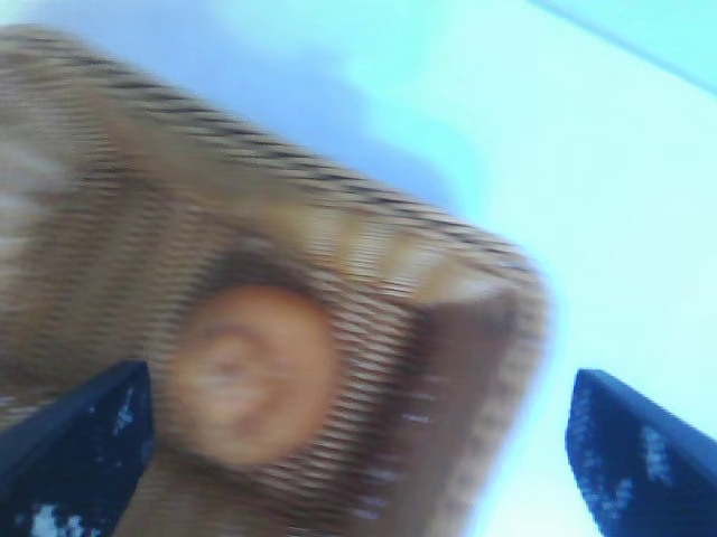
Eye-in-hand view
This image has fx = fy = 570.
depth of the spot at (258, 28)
About 13.4 inches from the camera.
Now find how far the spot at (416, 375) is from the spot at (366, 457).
About 2.0 inches.
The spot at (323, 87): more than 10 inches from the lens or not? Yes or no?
Yes
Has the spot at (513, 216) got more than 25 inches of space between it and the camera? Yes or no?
No
